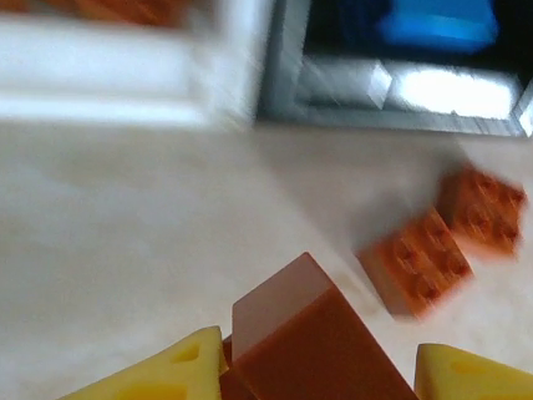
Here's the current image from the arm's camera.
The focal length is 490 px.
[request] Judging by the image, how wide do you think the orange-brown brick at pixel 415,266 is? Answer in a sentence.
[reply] I'd say 36 millimetres.
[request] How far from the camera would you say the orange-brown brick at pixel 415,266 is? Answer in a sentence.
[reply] It's roughly 181 millimetres from the lens.
